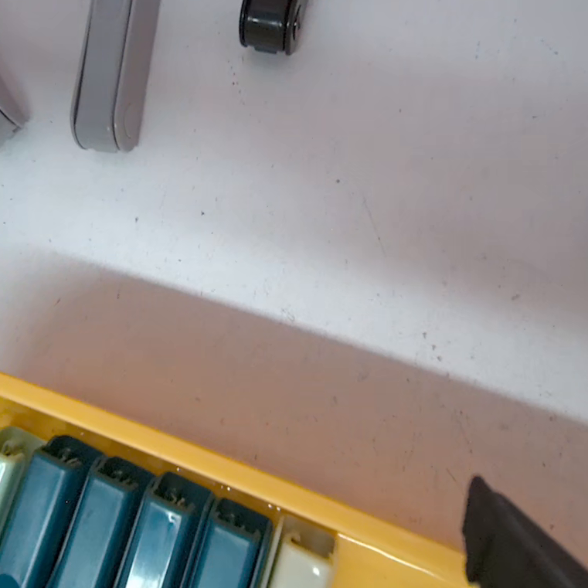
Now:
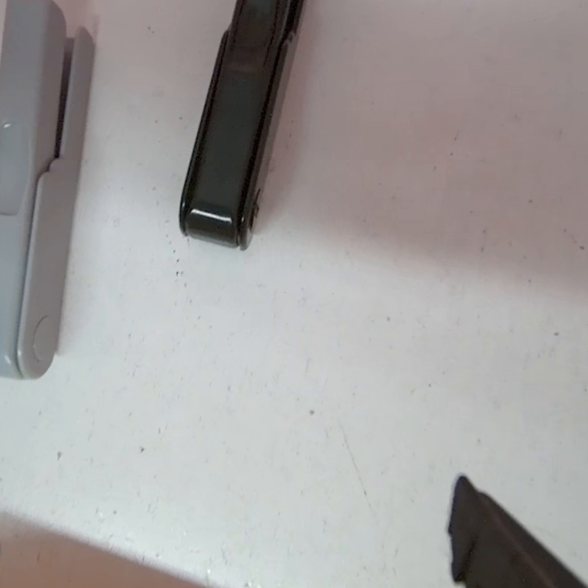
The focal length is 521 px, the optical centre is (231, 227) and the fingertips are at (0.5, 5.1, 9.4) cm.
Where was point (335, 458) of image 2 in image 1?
[356, 214]
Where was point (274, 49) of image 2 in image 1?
out of view
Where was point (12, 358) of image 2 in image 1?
[111, 128]
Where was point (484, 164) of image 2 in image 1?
out of view
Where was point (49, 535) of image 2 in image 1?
[127, 278]
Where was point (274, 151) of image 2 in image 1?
out of view
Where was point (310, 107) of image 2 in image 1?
out of view
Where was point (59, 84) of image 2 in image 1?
out of view
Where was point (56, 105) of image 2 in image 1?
out of view
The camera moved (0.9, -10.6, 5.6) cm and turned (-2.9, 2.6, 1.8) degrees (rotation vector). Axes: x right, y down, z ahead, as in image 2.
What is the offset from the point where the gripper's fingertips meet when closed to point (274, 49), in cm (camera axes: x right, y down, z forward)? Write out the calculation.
Match in image 1: out of view, so can't triangulate
Depth ≈ 19.8 cm
Right of the camera ≈ 1.6 cm
Down from the camera ≈ -6.3 cm
Offset = (right, down, depth) - fingertips = (1.6, -6.3, 19.8) - (0.5, 5.1, 9.4) = (1.1, -11.4, 10.4) cm
Is that point where the fingertips would close? no
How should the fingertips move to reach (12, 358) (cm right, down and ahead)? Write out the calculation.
Match in image 1: (111, 128)
Lens distortion: small
Corrected for the turn = (111, 128) rotated by (2.9, -2.6, -1.8) degrees = (81, 103)
Parallax in y = 103 - 358 = -255 px
Pixels from centre = 103 - 227 = -124 px
Depth = (focal length · move down - pixels from centre · move ahead) / parallax = (521 · (-10.6) - (-124) · 5.6) / (-255) = (-5522.6 - (-694.4)) / (-255) = -4828.2 / (-255) = 18.9 cm
Right of the camera ≈ -7.9 cm
Down from the camera ≈ 4.4 cm
Offset = (right, down, depth) - fingertips = (-7.9, 4.4, 18.9) - (0.5, 5.1, 9.4) = (-8.4, -0.7, 9.5) cm
Is that point where the fingertips would close? no
